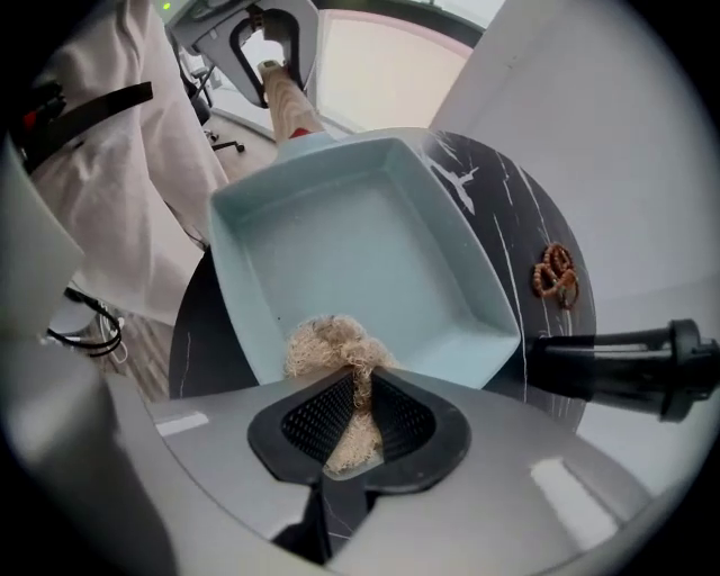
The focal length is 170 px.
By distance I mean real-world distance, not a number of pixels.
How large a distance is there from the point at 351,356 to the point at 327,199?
0.126 m

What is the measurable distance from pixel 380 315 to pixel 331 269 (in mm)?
51

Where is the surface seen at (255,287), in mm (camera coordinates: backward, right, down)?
(-113, -78, 3)

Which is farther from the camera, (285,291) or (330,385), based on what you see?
(285,291)

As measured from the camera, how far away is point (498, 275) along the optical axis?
0.156 metres

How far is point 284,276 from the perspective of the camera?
0.390ft

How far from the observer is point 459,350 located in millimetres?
126

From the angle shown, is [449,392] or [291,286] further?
[291,286]

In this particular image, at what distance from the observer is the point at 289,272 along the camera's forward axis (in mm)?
120

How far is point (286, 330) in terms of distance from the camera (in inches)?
4.46

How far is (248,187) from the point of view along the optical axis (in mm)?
98

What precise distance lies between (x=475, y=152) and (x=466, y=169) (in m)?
0.067

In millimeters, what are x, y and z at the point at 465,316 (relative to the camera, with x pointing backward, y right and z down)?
(-140, 94, 30)

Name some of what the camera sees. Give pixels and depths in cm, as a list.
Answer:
- pan (371, 253): 13.3 cm

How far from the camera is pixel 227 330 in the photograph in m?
0.104

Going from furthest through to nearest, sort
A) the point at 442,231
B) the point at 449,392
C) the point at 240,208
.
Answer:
the point at 442,231
the point at 240,208
the point at 449,392

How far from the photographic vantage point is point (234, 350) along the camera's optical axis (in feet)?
0.335

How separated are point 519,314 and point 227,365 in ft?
0.934
